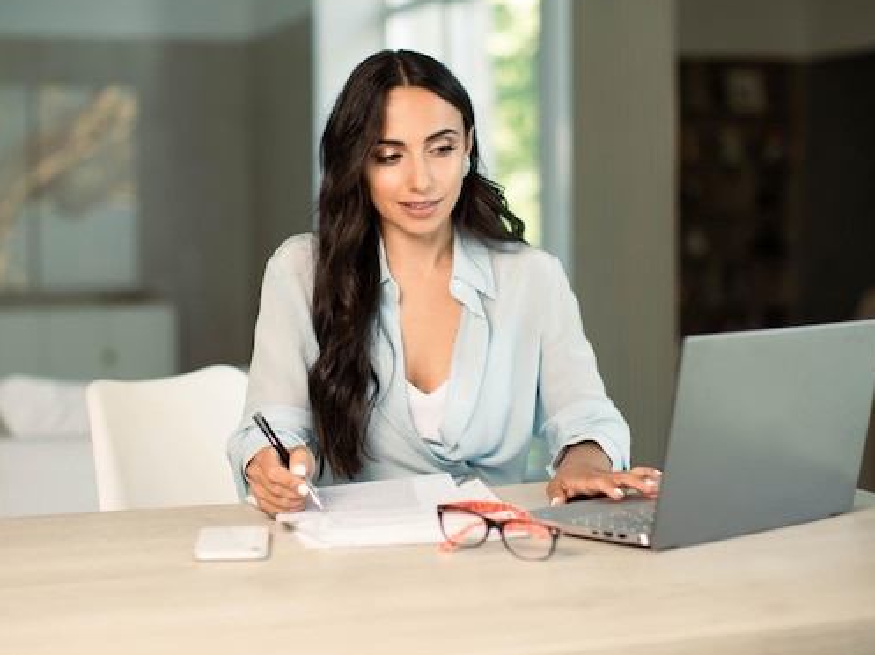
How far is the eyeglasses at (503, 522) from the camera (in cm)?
165.6
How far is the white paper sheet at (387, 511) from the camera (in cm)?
176.0
